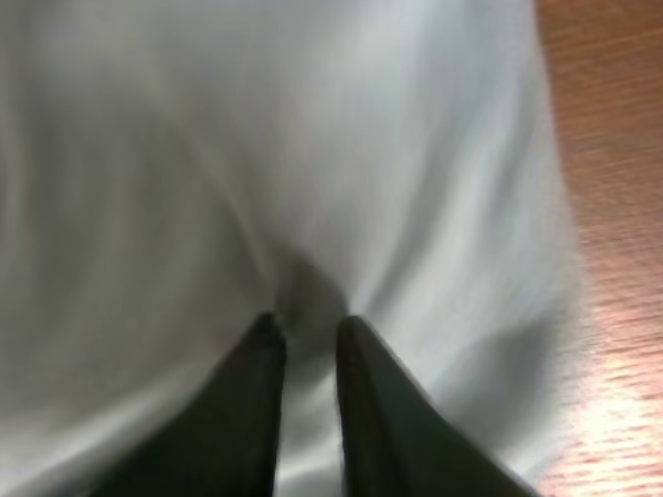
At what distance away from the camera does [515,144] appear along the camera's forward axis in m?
0.099

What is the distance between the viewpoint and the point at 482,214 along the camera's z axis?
0.333 ft

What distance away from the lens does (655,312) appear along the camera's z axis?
0.104 meters

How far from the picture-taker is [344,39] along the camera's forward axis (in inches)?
3.80

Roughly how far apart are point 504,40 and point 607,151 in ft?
0.106

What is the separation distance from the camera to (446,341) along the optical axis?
107 mm

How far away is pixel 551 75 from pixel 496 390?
0.072 m

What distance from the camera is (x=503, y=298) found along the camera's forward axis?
105 millimetres

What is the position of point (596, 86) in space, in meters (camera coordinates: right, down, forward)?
(0.055, -0.034, 0.096)

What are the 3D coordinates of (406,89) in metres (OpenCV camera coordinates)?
(0.016, -0.034, 0.097)

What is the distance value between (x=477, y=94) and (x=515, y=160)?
1.7 centimetres

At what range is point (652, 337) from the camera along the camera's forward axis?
0.105 meters

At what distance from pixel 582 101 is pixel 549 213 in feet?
0.080

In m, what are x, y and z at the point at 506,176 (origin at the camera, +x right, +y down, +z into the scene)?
(0.038, -0.016, 0.100)

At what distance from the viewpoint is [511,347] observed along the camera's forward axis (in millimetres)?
108

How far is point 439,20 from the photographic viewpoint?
0.309ft

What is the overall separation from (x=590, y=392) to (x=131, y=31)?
0.442 ft
